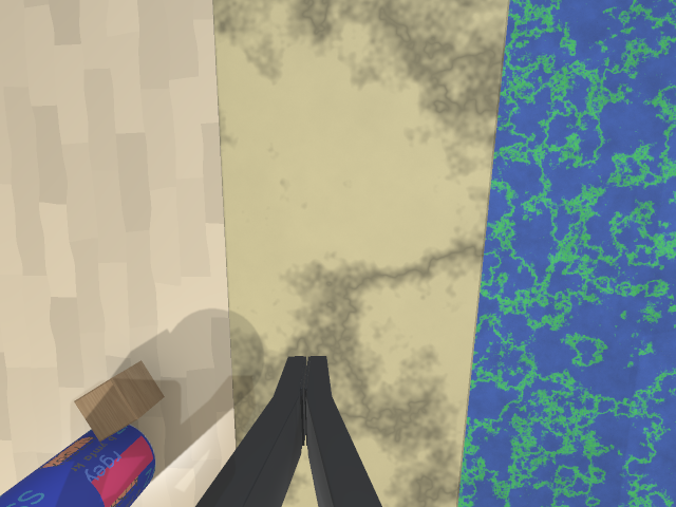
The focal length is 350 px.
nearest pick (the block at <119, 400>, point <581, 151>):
the block at <119, 400>
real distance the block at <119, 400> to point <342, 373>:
16.3 cm
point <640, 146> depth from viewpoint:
98.2 cm
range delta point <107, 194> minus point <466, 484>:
-81.2 cm
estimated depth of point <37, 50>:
27.1 cm
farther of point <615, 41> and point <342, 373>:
point <615, 41>
